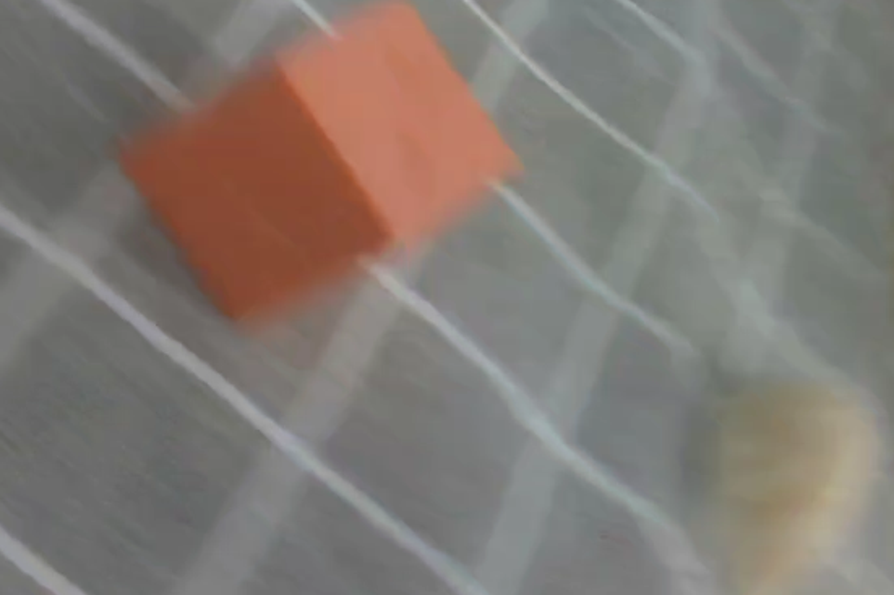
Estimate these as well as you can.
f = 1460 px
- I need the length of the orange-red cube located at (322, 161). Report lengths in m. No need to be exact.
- 0.05 m.
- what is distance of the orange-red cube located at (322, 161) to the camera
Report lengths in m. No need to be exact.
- 0.20 m.
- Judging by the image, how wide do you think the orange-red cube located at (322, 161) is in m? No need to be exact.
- 0.03 m.
